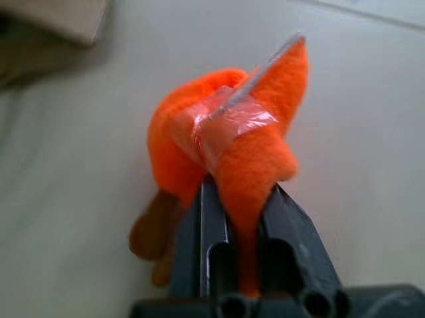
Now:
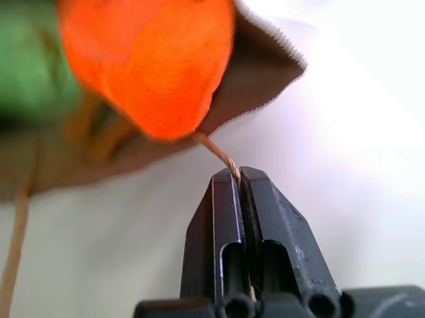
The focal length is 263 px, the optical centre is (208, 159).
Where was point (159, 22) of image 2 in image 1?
out of view
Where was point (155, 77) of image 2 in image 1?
out of view
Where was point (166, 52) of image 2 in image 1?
out of view
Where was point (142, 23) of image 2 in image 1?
out of view
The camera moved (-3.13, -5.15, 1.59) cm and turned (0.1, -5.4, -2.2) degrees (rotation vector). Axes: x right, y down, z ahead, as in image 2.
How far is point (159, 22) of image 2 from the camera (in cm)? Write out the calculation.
Match in image 1: out of view, so can't triangulate
Estimated depth ≈ 9.9 cm
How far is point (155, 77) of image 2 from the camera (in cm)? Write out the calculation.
Match in image 1: out of view, so can't triangulate
Estimated depth ≈ 10.3 cm
